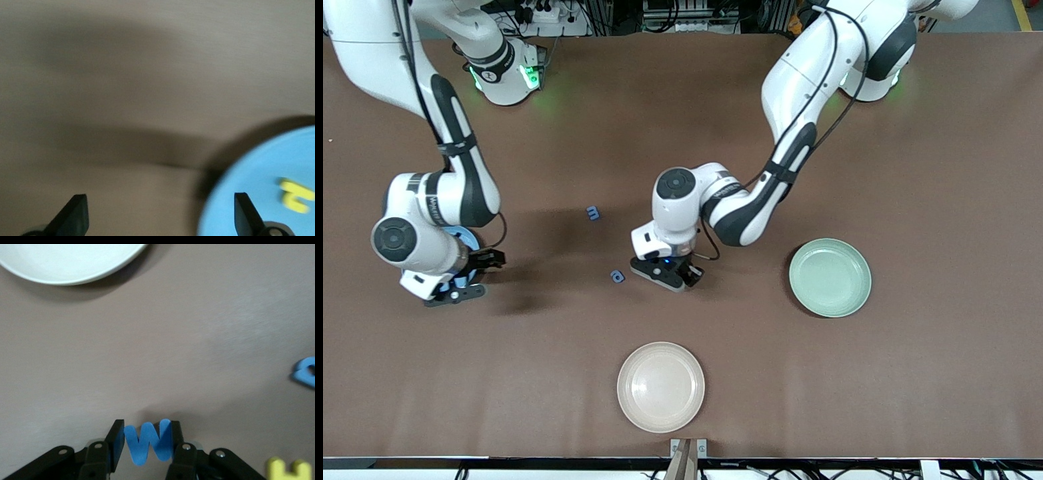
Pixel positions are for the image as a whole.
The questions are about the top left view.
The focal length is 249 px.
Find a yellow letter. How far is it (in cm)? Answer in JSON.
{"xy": [296, 195], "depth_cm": 21.4}
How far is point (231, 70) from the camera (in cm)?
19.4
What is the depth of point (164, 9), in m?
0.180
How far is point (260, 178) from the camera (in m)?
0.215
